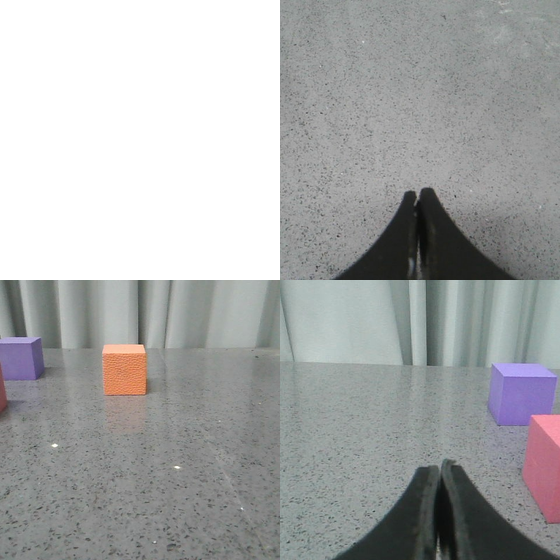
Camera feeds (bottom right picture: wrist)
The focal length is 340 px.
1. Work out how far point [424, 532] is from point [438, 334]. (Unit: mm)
approx 611 mm
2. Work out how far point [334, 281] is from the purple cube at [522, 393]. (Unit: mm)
approx 394 mm
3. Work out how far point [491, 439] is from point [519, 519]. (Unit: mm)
approx 129 mm
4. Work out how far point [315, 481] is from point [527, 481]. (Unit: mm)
approx 174 mm
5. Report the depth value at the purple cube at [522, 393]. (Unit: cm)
It's 38.2 cm away.
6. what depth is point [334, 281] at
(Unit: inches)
Maybe 23.4 in.
